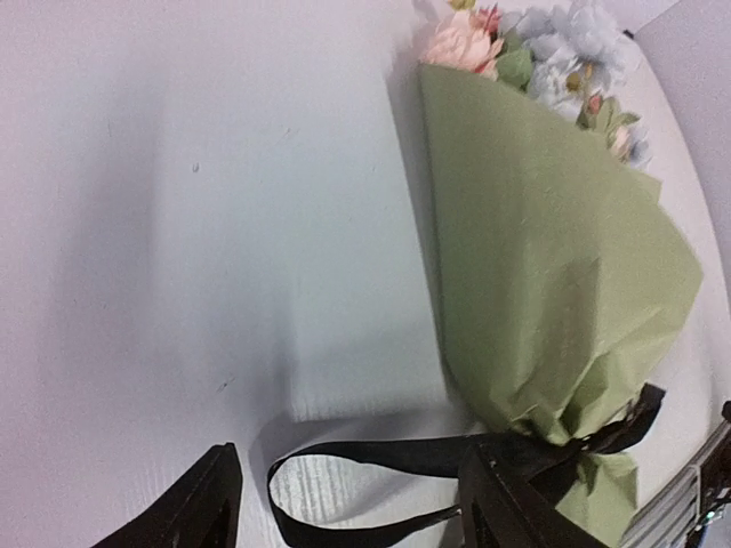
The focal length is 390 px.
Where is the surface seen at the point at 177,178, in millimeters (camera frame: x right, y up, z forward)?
(-100, 50, 200)

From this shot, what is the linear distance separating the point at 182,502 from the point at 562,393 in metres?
0.17

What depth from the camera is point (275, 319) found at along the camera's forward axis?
0.20 meters

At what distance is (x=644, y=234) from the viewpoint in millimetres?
162

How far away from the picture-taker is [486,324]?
196 millimetres

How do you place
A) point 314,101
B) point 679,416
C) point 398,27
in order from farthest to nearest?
point 679,416, point 398,27, point 314,101

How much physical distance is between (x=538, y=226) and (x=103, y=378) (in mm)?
229

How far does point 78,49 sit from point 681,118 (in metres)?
0.89

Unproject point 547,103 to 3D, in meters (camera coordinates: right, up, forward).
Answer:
(0.128, 0.109, 0.222)

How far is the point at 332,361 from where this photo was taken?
20.7 centimetres

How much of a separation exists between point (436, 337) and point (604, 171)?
0.449ft

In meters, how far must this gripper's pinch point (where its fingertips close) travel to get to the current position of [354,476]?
0.12

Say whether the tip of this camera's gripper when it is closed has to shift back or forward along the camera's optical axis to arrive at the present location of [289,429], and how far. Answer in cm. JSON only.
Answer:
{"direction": "forward", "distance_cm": 9.7}

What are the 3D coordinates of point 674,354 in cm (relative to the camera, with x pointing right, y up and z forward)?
(37.7, -10.4, 34.5)

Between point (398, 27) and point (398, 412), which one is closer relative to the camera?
point (398, 412)

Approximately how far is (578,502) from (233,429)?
0.680ft

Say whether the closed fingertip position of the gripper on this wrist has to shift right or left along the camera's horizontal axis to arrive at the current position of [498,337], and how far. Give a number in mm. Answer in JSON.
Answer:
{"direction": "right", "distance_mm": 72}

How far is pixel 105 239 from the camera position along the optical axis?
0.18m

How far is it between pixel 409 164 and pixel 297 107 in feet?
0.28

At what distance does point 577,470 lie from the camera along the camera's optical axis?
18.9 centimetres

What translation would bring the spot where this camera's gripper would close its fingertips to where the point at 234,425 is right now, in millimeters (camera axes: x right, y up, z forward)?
(-62, -29, 87)

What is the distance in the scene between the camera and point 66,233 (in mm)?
170

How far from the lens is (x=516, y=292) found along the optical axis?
0.587 feet

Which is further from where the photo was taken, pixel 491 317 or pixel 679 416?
pixel 679 416

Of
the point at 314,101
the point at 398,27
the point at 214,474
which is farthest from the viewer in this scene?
the point at 398,27

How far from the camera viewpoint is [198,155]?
20.7 centimetres

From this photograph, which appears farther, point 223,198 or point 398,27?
point 398,27
